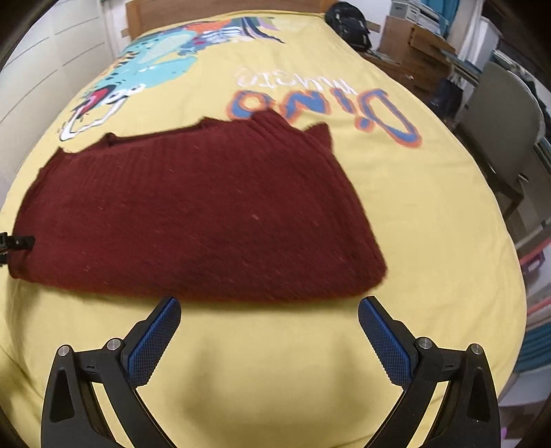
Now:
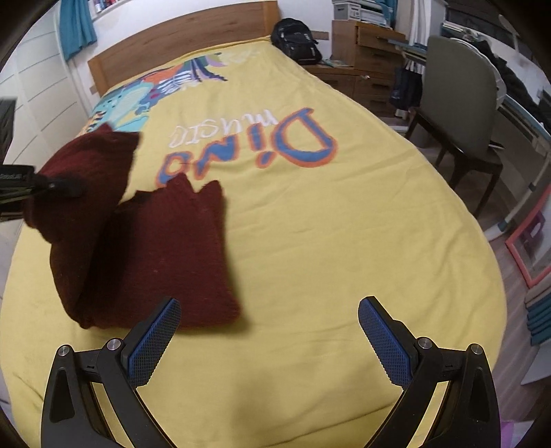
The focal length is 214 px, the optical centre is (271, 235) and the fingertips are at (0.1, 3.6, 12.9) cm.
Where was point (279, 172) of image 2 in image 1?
[379, 141]
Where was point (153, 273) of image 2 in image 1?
[250, 220]
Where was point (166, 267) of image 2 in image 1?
[273, 213]
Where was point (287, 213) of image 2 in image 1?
[396, 183]
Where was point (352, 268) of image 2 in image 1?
[449, 253]
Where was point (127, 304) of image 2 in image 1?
[204, 263]
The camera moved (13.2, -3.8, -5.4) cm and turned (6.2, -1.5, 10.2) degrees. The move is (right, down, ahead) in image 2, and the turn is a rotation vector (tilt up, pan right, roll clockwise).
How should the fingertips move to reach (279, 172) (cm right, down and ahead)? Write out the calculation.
Match in image 1: (379, 141)
Lens distortion: too large to triangulate
Depth by eye ~ 33.5 cm
Right of the camera ~ 1.2 cm
Down from the camera ~ -10.2 cm
Offset = (right, down, depth) - fingertips = (1.2, -10.2, 33.5) - (0.1, 3.6, 12.9) = (1.1, -13.8, 20.6) cm
Between the fingers? no
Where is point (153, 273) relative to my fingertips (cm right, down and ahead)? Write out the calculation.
Match in image 1: (250, 220)
Lens distortion: too large to triangulate
Depth by eye ~ 24.1 cm
Right of the camera ~ -15.3 cm
Down from the camera ~ 4.9 cm
Offset = (right, down, depth) - fingertips = (-15.3, 4.9, 24.1) - (0.1, 3.6, 12.9) = (-15.4, 1.3, 11.2) cm
Between the fingers? no
